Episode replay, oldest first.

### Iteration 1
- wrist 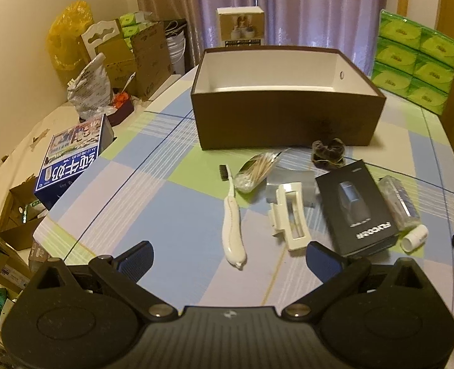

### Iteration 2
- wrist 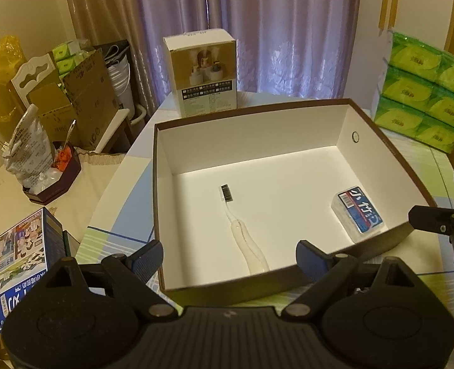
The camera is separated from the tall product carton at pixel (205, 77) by 0.442 m.
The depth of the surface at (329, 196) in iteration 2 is 0.372 m.
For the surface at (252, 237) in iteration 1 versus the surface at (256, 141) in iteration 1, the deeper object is the surface at (256, 141) in iteration 1.
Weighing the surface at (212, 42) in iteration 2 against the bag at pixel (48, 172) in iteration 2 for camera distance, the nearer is the surface at (212, 42) in iteration 2.
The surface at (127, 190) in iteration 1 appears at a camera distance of 0.381 m.
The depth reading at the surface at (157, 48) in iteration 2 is 1.263 m.
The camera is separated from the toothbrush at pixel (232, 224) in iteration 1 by 0.311 m.
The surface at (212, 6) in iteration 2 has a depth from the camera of 1.019 m.
